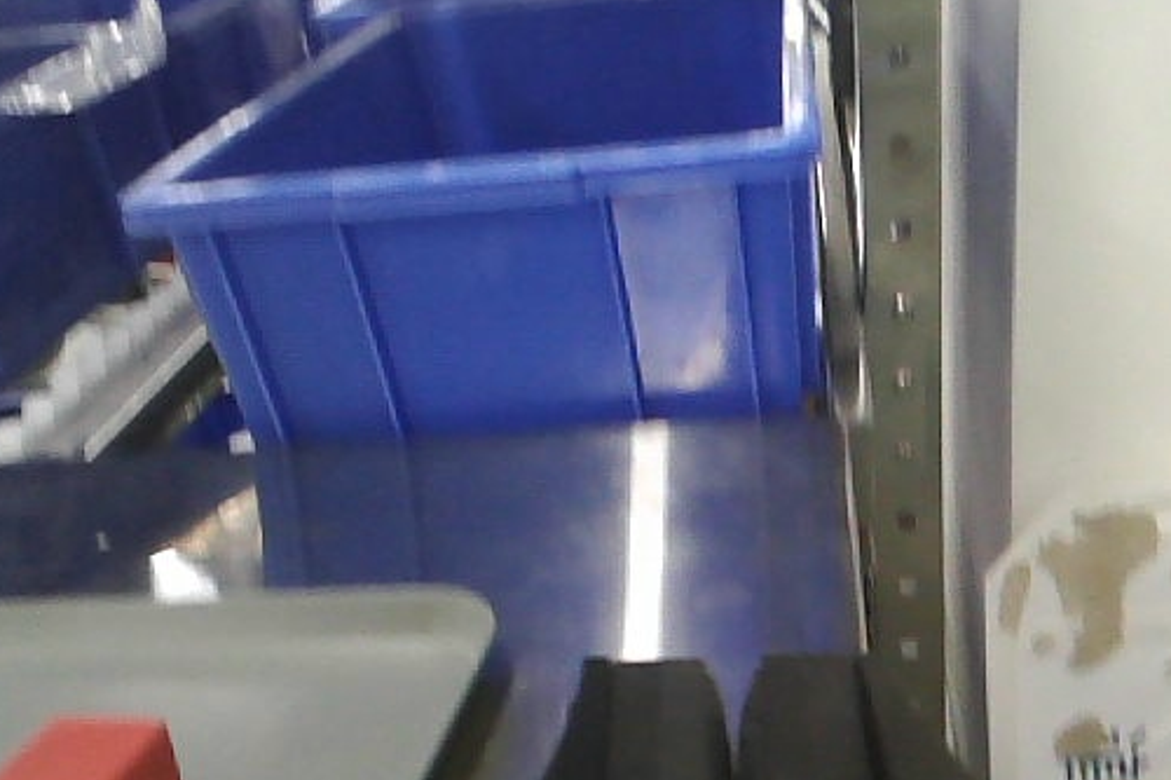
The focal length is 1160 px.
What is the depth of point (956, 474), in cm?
95.5
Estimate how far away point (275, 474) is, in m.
0.594
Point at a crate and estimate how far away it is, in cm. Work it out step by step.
Position in the image: (528, 214)
Edge pixels: (174, 240), (812, 194)
Span in pixels = √((812 − 174)² + (240 − 194)²) = 640 px
Actual span ≈ 31.8 cm
Distance = focal length × actual span / span in pixels = 1160 × 31.8 / 640 = 57.6 cm
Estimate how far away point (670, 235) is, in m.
0.575
